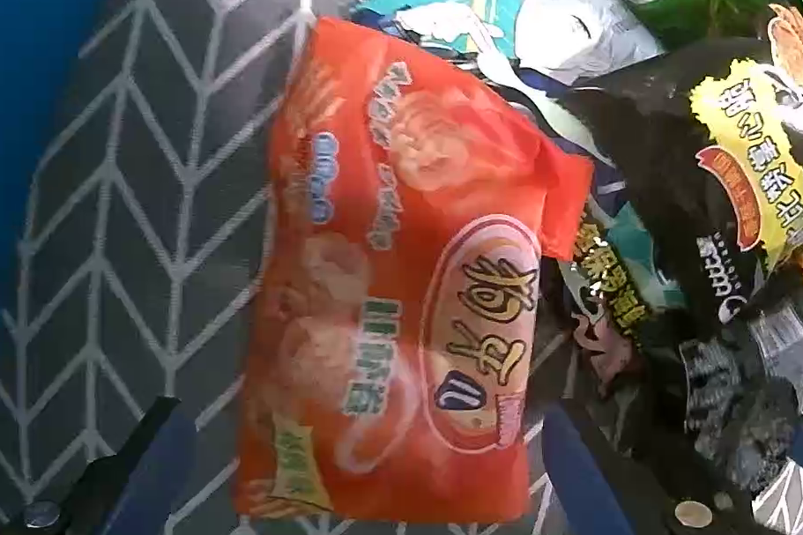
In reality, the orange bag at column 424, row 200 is 7 centimetres wide.
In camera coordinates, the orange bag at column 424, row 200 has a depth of 14 centimetres.
